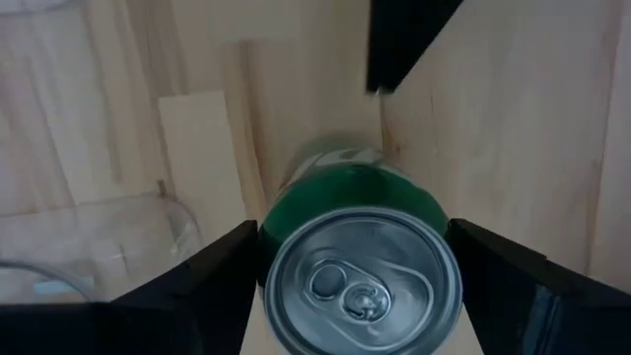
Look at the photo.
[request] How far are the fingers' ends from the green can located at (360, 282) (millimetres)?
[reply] 25 millimetres.
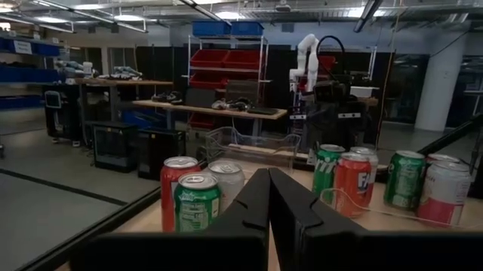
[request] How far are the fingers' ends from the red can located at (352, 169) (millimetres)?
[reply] 410 millimetres.
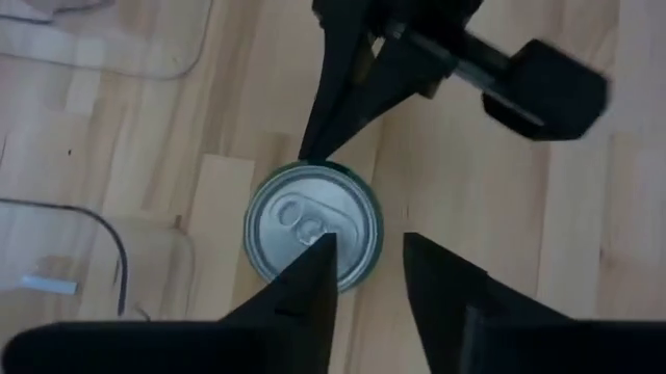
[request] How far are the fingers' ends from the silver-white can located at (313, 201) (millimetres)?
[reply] 43 millimetres.
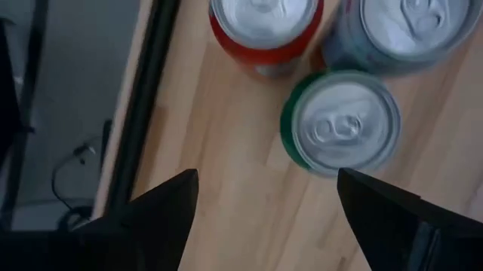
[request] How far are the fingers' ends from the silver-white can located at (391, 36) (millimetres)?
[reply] 92 millimetres.
